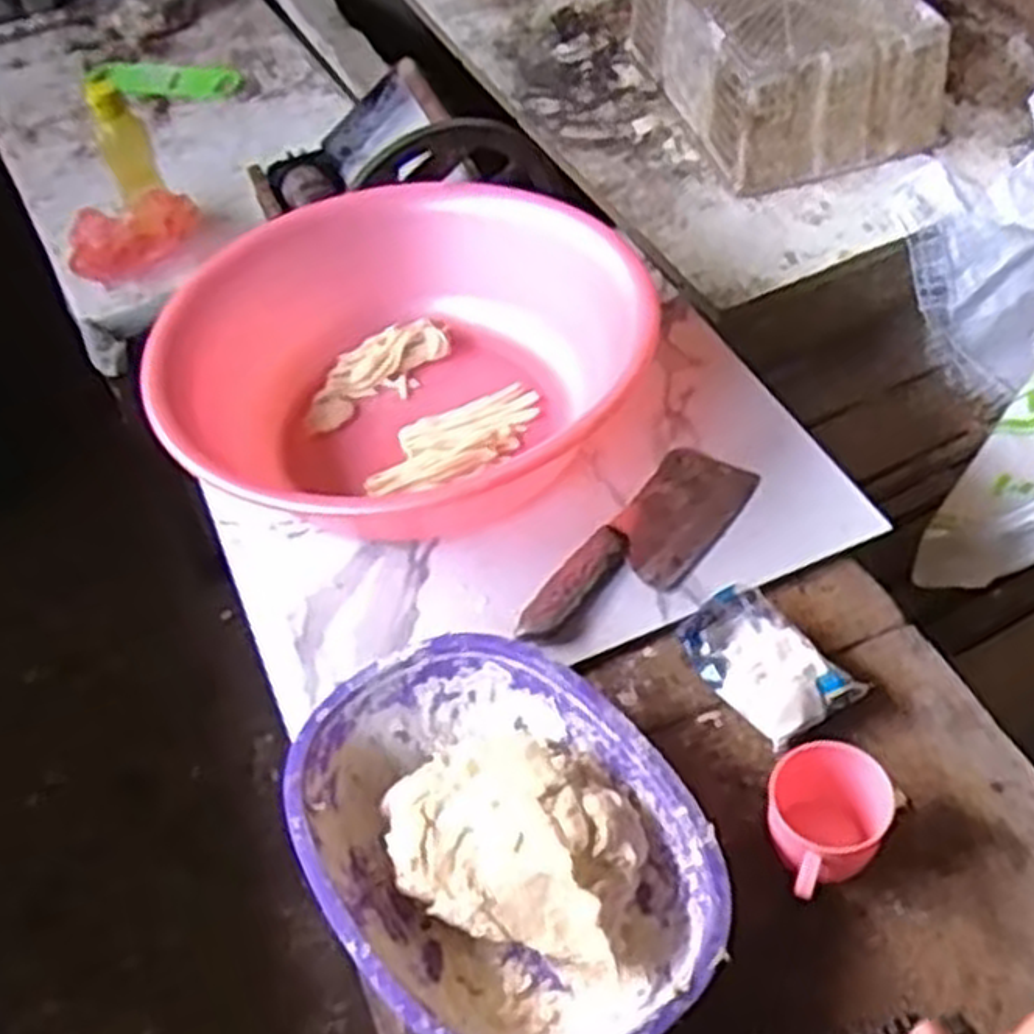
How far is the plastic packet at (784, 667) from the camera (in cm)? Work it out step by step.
Opposite edges: (700, 605), (826, 719)
True span ≈ 12.3 cm
Span in pixels = sqrt((826 - 700)^2 + (719 - 605)^2) = 170 px
Focal length ≈ 1100 px
Depth = focal length * true span / span in pixels = 1100 * 12.3 / 170 = 79.6 cm
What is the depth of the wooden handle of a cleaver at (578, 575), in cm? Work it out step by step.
Opposite edges: (519, 638), (624, 533)
True span ≈ 11.5 cm
Span in pixels = sqrt((624 - 519)^2 + (638 - 533)^2) = 148 px
Depth = focal length * true span / span in pixels = 1100 * 11.5 / 148 = 85.5 cm
